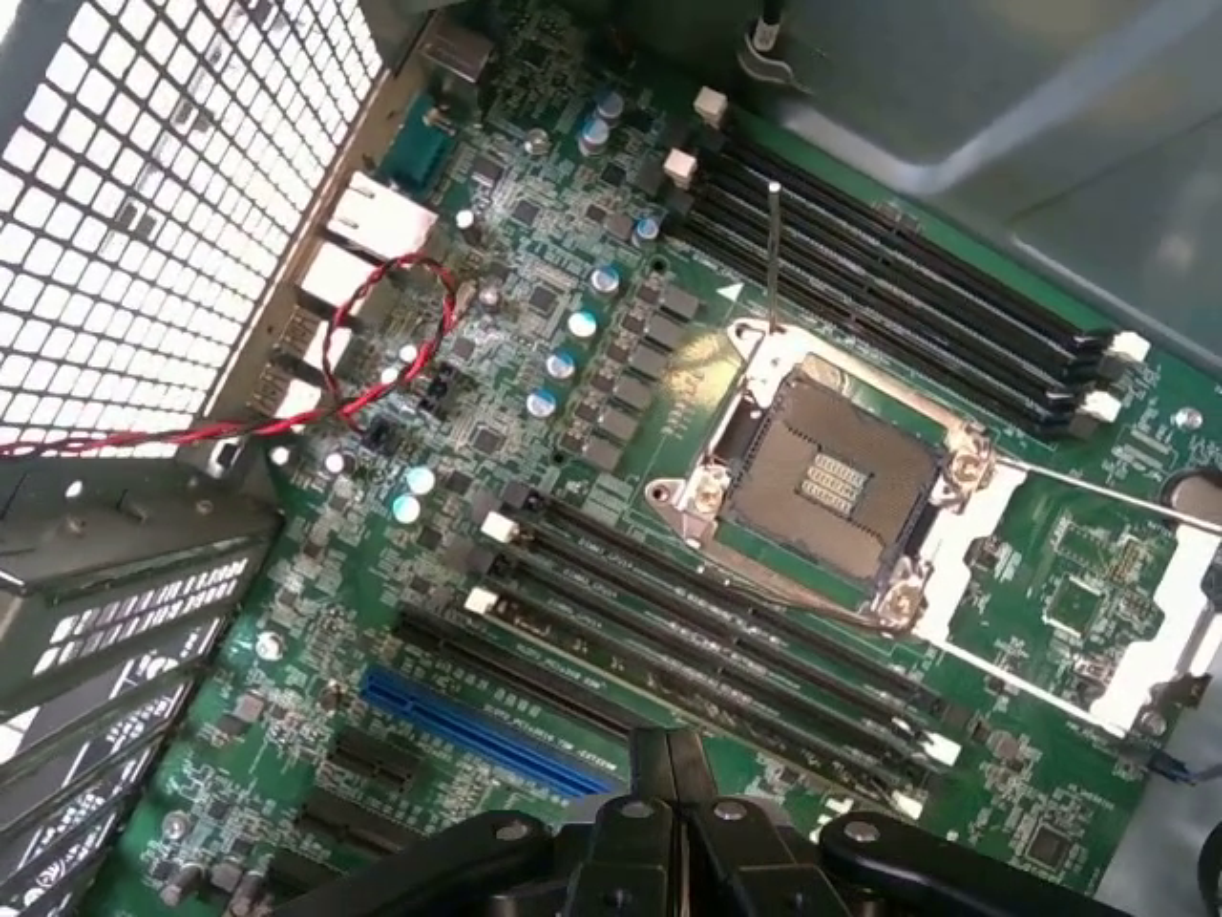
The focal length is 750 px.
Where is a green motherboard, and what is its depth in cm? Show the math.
Location: (379, 581)
Opposite edges: (279, 443), (1143, 786)
Span in pixels = sqrt((1143 - 279)**2 + (786 - 443)**2) = 930 px
Real span ~ 30.0 cm
Distance = focal length * real span / span in pixels = 750 * 30.0 / 930 = 24.2 cm
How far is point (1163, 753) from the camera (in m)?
0.239
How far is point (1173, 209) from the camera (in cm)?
18.7
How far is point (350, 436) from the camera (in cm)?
22.6
